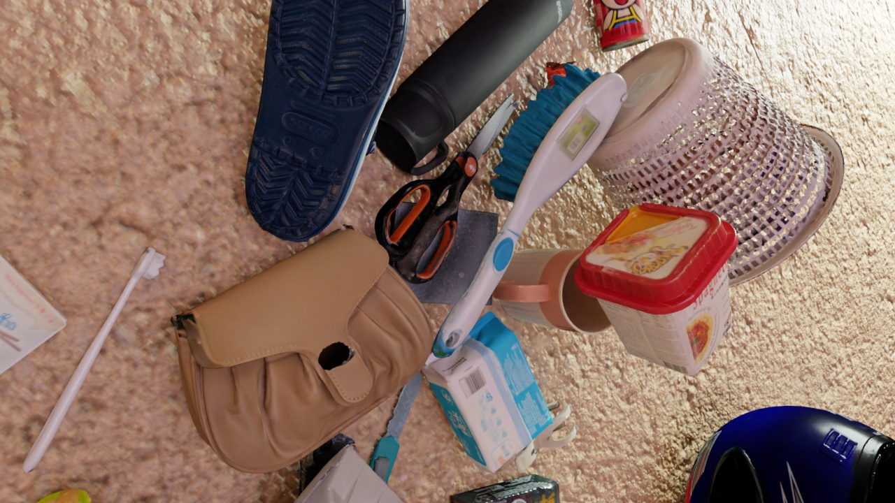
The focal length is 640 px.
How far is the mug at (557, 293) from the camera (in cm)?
64.2
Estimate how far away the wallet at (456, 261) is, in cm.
63.2
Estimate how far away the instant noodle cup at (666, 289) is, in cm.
58.0
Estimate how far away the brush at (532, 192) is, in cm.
60.7
